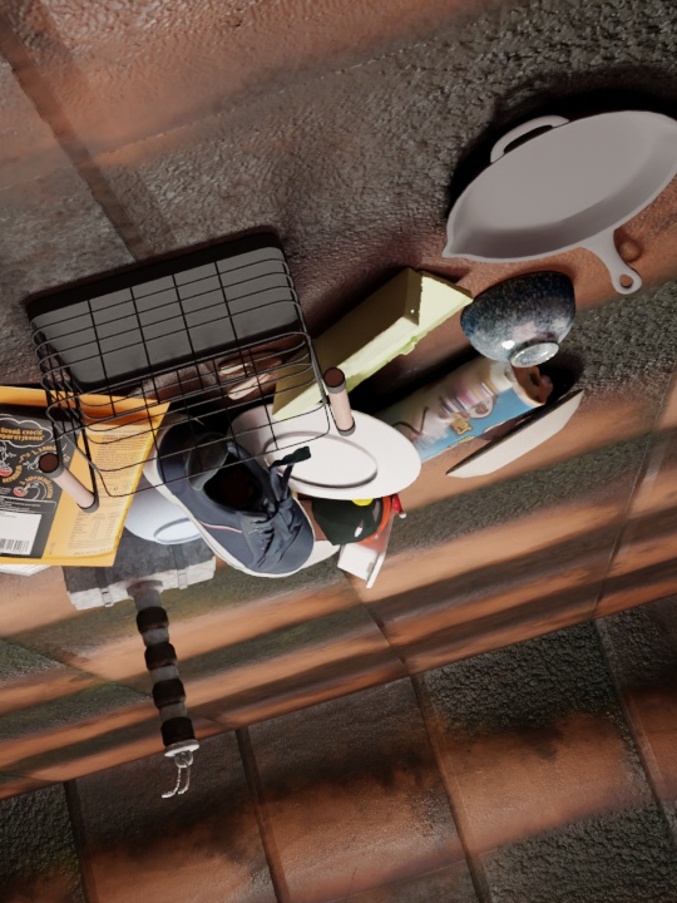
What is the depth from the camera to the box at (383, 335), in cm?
105.7
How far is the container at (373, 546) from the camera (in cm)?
148.6
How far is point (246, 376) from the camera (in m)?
1.057
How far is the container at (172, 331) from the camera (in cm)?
93.5
